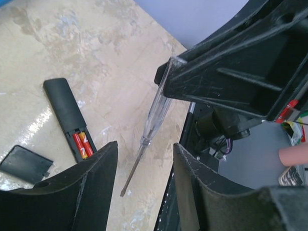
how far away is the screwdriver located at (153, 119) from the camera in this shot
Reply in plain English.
That's 13.9 centimetres.

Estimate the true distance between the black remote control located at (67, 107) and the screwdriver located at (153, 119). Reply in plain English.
Around 23.4 centimetres.

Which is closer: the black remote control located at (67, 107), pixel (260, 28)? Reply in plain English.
pixel (260, 28)

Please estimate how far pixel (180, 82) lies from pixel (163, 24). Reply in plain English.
It's about 56.2 centimetres.

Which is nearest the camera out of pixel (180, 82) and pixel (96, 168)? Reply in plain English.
That would be pixel (96, 168).

